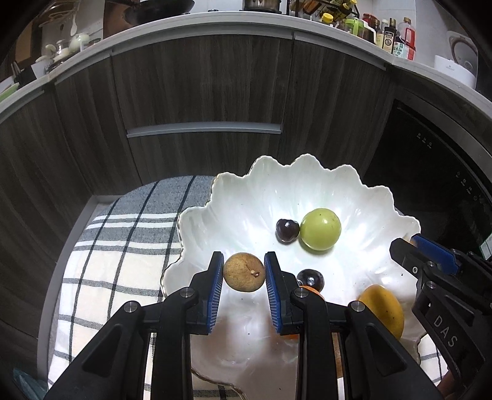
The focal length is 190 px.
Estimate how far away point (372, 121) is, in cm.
54.4
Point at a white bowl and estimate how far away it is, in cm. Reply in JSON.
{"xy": [233, 197], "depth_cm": 21.0}
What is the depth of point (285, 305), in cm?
7.0
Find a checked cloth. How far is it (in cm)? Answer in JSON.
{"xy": [122, 233], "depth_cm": 22.5}
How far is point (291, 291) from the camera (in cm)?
7.6
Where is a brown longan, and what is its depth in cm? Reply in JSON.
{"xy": [244, 272], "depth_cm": 10.4}
